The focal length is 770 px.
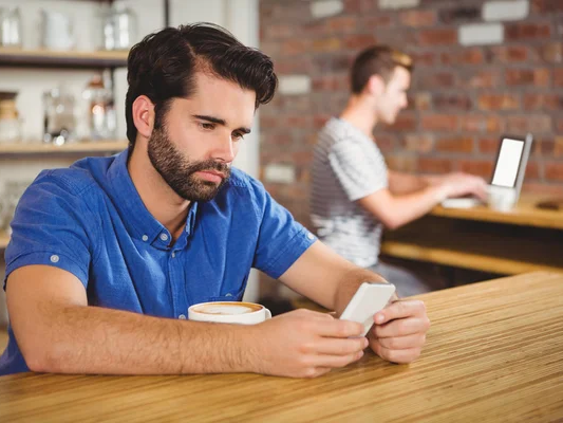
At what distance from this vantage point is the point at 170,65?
4.81 feet

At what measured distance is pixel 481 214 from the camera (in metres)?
2.78

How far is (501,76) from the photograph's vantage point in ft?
11.2

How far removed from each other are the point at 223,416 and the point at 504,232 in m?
2.74

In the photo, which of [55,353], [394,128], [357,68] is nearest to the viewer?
[55,353]

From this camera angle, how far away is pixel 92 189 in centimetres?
142

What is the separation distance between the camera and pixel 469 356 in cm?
119

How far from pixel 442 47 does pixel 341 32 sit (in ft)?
2.10

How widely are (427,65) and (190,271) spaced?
246 centimetres

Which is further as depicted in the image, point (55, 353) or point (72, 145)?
point (72, 145)

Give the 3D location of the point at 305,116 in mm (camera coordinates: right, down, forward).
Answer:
(134, -524, 4265)

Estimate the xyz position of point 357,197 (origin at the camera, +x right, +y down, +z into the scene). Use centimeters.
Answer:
(28, -5, 286)

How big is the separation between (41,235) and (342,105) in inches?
117

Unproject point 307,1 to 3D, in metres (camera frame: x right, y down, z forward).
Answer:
(0.14, -1.15, 4.21)

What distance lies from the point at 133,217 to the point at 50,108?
1.96 metres

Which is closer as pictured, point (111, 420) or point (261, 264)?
point (111, 420)

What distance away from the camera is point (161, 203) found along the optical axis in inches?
60.0

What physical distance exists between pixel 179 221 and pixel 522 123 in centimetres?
223

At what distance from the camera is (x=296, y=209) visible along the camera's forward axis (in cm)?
433

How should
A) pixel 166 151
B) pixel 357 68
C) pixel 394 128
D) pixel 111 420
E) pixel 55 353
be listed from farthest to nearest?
pixel 394 128 > pixel 357 68 > pixel 166 151 > pixel 55 353 > pixel 111 420

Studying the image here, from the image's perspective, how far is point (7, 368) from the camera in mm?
1419

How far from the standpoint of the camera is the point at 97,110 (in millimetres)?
3300

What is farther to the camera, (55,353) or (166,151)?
(166,151)
